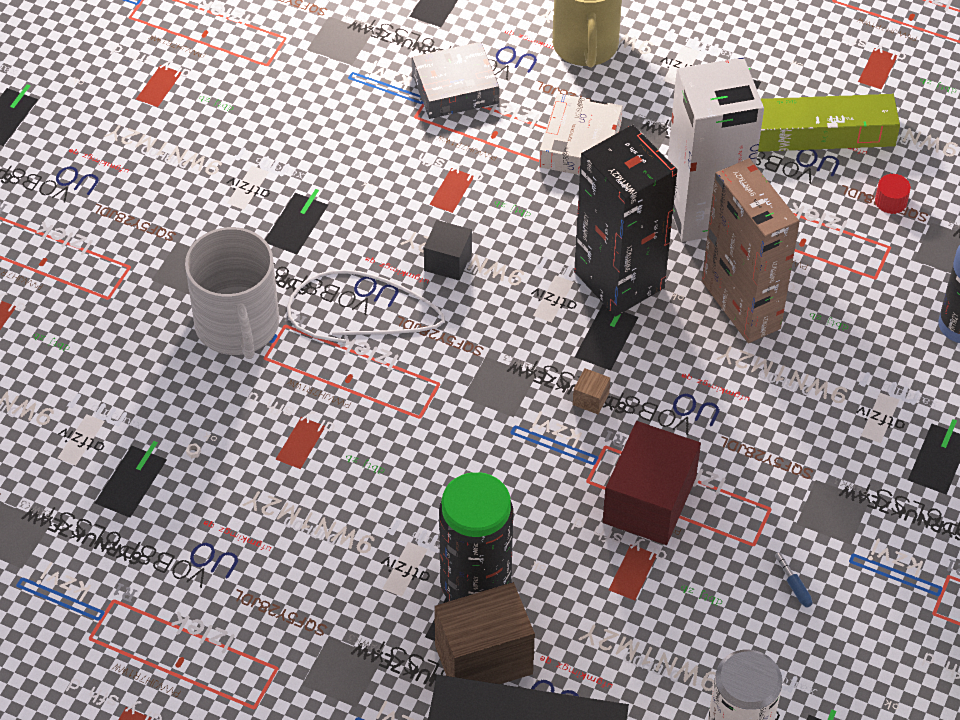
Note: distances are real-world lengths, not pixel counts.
(1) distance the point at 707,189 and the point at 899,178
Round it.
Solution: around 0.2 m
(2) Range to the point at 645,529? Round it.
Solution: around 2.4 m
(3) depth from camera for the box near 749,250
Round it.
Solution: around 2.5 m
(4) How far away does the point at 939,527 sit from the point where this was shot? Round it.
Solution: around 2.4 m
(5) When you look at this photo, can you tell me which of the two, the point at 511,586 or the point at 899,178, is positioned farther away from the camera that took it?
Solution: the point at 899,178
